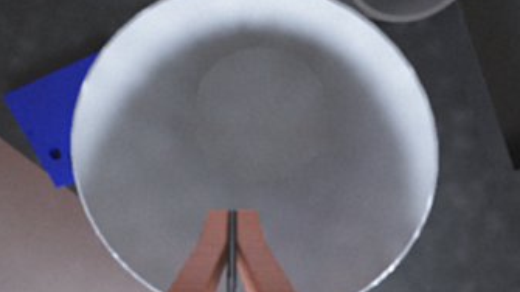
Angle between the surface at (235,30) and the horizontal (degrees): 78 degrees
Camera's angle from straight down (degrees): 18 degrees
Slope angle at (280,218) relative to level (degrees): 78 degrees
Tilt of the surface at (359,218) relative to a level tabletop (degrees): 82 degrees
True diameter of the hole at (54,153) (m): 0.015 m
